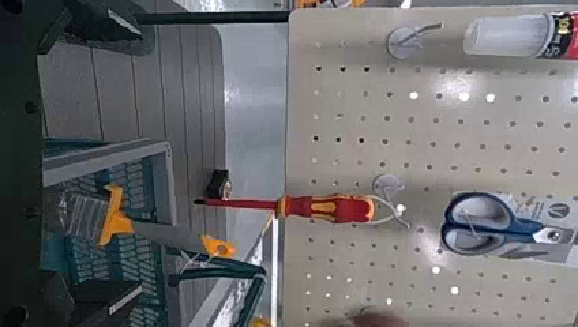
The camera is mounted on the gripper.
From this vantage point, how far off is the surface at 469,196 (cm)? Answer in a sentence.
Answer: I'd estimate 29.1 cm.
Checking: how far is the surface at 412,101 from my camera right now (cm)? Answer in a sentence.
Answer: That's 35.6 cm.
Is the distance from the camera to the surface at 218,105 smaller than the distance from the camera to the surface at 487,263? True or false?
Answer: false
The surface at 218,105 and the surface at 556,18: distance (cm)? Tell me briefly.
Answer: roughly 72.8 cm
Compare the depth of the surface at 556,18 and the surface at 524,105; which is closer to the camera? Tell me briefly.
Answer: the surface at 556,18
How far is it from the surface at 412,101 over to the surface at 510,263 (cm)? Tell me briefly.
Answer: About 25.3 cm.
